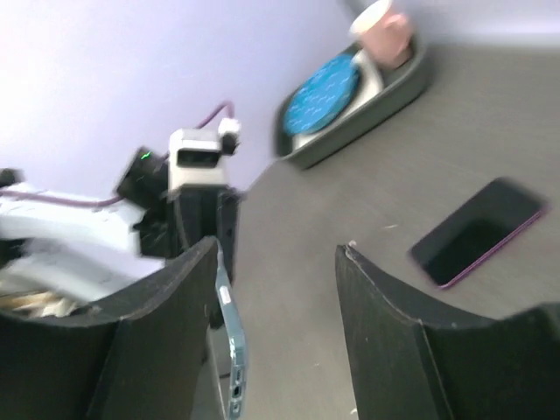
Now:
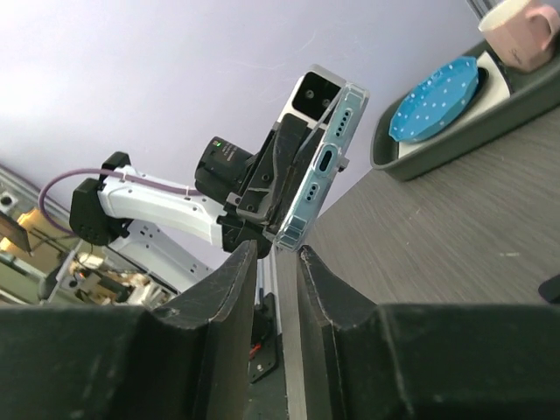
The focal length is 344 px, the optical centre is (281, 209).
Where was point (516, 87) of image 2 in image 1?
[387, 82]
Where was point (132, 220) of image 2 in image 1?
[33, 240]
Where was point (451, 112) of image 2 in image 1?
[336, 105]
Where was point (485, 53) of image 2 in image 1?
[359, 52]
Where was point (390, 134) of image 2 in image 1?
[287, 126]
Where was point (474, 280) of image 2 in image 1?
[365, 251]
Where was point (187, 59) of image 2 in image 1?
[70, 57]
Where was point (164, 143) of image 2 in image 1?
[55, 150]
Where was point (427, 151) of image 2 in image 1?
[320, 142]
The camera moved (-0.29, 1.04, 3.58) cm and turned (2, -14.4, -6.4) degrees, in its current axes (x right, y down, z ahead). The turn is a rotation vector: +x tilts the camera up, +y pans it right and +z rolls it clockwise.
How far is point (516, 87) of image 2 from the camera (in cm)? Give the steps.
Same point in image 1: (387, 82)
Lens distortion: small
Without the rotation = (387, 82) rotated by (-2, 14.4, 6.4) degrees = (505, 100)
Shift in y = 100 − 87 = 13 px
Pixels from centre = 100 − 209 = -109 px
Depth = (focal length × move down − pixels from centre × move ahead) / shift = (344 × 1.04 − (-109) × 3.58) / 13 = (357.76 − (-390.22)) / 13 = 747.98 / 13 = 57.5 cm
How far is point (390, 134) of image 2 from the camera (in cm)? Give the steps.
Same point in image 1: (287, 126)
Lens distortion: small
Without the rotation = (287, 126) rotated by (-2, 14.4, 6.4) degrees = (384, 142)
Shift in y = 142 − 134 = 8 px, too small to triangulate
Depth by eye ≈ 71.0 cm
